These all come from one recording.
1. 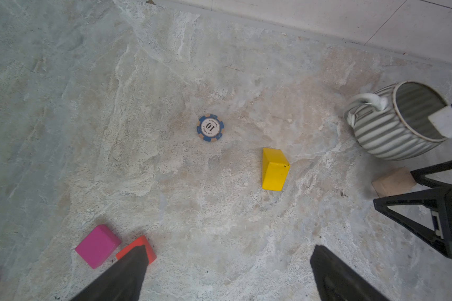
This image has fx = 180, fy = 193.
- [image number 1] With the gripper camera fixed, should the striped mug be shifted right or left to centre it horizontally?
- left
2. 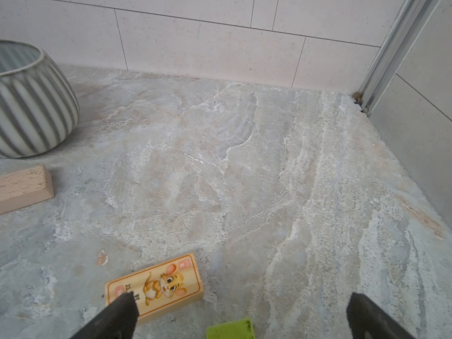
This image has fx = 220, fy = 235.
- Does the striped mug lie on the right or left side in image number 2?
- left
